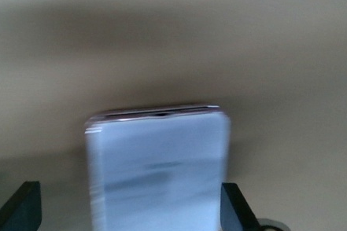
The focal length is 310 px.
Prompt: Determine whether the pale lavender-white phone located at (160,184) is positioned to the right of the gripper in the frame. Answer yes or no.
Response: Yes.

